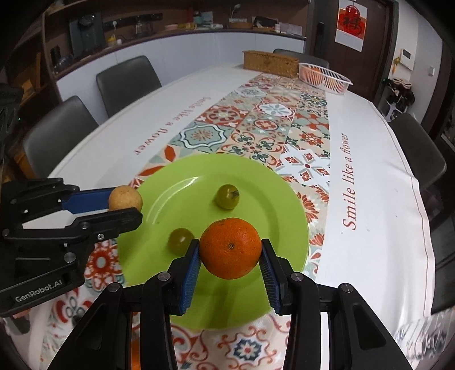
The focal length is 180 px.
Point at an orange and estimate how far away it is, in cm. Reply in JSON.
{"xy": [229, 244], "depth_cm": 9.9}
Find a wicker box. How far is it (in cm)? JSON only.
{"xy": [278, 64], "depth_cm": 59.9}
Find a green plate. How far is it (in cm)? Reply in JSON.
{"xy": [179, 194], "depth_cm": 22.4}
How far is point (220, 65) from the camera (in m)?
0.748
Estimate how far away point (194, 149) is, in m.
0.289
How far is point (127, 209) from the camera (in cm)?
11.2
